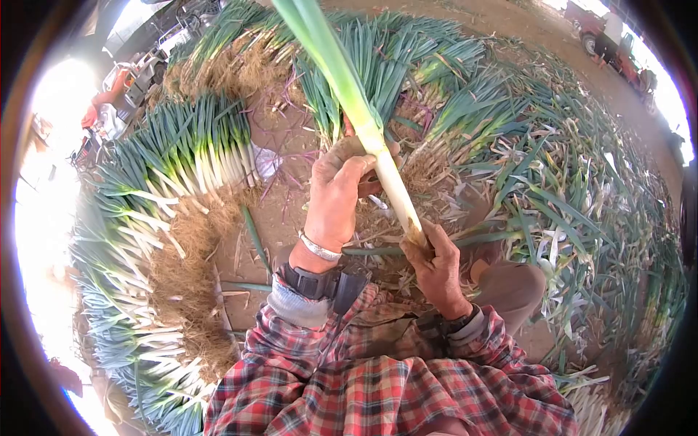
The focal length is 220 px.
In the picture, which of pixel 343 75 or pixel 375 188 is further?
pixel 375 188

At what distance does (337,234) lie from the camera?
0.24 m

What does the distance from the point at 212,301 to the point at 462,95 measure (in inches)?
61.92

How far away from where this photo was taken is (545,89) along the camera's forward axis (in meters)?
1.03

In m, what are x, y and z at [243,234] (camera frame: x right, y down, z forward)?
(-0.541, 0.091, 0.963)

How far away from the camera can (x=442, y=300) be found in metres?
0.29

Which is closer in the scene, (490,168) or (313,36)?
(313,36)

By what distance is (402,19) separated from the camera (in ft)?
3.61

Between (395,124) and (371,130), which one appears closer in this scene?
(371,130)

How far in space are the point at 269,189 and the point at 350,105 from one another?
0.93 meters

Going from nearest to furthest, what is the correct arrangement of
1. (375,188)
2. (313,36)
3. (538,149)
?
(313,36)
(375,188)
(538,149)

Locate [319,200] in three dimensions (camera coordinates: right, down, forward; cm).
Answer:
(-3.9, -1.5, 22.3)

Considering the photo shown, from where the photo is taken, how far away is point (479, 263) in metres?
0.71

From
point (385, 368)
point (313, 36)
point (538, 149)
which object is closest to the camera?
point (313, 36)

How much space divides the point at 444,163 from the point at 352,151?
817 mm

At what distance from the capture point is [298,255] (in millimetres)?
238

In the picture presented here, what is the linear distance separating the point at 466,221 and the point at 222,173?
119.0cm

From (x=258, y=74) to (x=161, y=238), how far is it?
111.8cm

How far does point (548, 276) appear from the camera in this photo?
2.204 feet

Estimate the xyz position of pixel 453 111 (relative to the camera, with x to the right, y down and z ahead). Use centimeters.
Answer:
(46.1, -49.8, 92.5)

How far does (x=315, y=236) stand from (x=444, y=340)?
301 millimetres

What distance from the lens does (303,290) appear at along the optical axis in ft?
0.78

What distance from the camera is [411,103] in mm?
1032
